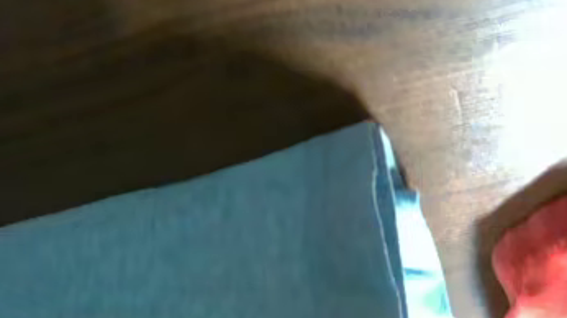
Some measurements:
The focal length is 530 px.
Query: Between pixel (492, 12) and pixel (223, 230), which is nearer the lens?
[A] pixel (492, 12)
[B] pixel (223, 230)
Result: A
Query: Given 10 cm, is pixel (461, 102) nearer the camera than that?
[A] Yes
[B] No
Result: B
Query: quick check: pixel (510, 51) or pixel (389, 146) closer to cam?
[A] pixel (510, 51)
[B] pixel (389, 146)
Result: A
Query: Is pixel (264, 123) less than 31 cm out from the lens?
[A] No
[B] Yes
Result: B
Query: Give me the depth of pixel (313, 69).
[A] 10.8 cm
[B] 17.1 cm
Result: B
